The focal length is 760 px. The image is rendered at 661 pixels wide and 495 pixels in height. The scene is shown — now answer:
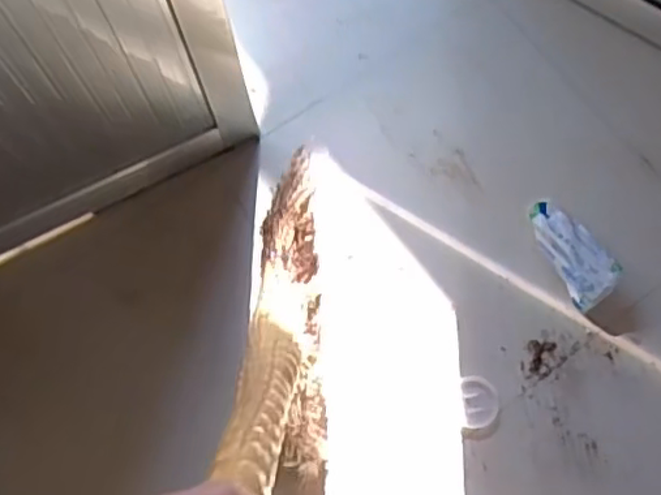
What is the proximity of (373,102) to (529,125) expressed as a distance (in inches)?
11.11

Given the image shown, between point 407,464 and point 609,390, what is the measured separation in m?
0.347

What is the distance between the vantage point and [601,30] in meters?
1.382

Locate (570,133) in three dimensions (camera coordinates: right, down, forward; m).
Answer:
(0.421, -0.200, 1.310)

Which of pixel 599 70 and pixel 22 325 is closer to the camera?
pixel 22 325

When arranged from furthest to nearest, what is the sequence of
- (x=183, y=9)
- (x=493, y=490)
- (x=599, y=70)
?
1. (x=599, y=70)
2. (x=493, y=490)
3. (x=183, y=9)

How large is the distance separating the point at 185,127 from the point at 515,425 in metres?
0.697

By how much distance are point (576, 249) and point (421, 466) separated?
1.417 ft

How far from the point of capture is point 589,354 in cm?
121.7

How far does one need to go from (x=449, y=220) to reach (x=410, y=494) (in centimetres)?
45.3

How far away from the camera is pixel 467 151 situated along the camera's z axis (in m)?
1.335

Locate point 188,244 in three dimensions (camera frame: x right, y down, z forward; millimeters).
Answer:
(-244, -6, 1315)

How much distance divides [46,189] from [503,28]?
853 millimetres

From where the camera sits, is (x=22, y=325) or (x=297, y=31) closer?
(x=22, y=325)

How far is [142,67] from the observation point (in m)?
1.040

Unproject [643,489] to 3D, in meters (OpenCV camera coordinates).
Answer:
(0.487, 0.376, 1.155)

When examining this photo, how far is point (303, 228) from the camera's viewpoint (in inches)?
44.52

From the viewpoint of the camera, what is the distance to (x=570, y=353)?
3.986 ft

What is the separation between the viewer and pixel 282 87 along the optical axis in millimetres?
1395

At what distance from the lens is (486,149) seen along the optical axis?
4.363ft

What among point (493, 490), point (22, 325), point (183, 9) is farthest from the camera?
point (22, 325)

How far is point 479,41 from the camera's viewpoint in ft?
4.598

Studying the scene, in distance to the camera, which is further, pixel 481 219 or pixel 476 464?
pixel 481 219
